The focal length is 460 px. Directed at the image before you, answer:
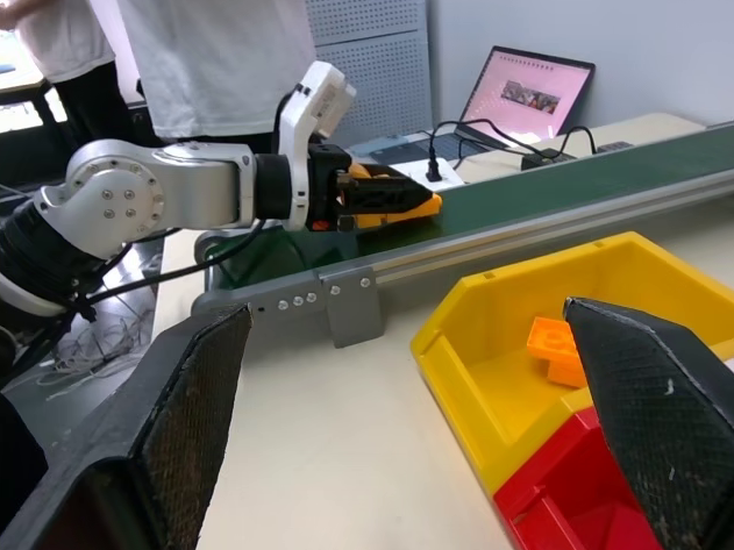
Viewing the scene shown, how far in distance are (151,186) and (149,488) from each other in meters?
0.28

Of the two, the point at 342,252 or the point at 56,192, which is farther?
the point at 342,252

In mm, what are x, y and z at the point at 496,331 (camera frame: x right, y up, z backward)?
(92, -41, -327)

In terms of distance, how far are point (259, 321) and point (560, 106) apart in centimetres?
93.0

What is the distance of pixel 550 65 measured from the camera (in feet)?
3.31

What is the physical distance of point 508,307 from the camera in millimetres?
320

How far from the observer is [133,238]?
1.010ft

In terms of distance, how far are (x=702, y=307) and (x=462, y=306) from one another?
0.479 ft

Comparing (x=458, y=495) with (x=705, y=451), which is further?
(x=458, y=495)

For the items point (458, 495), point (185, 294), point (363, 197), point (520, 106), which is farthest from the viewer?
point (520, 106)

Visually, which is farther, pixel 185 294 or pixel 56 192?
pixel 185 294

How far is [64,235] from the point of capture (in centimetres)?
29.0

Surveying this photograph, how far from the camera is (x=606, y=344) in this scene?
87 mm

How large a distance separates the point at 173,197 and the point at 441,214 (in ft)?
0.71

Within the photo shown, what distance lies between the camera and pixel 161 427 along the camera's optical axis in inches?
2.40

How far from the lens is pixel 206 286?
356 millimetres

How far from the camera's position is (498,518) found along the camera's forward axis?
257 mm

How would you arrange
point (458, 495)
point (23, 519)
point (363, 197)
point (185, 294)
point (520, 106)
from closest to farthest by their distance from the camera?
point (23, 519), point (458, 495), point (363, 197), point (185, 294), point (520, 106)

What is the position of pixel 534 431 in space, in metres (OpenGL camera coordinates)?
(0.083, -0.078, -0.226)

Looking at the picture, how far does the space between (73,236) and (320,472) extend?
0.22 meters

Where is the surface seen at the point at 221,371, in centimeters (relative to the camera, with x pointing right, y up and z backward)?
(-2.6, -1.7, -8.2)

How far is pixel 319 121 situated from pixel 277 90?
666mm

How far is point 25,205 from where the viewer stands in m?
0.29
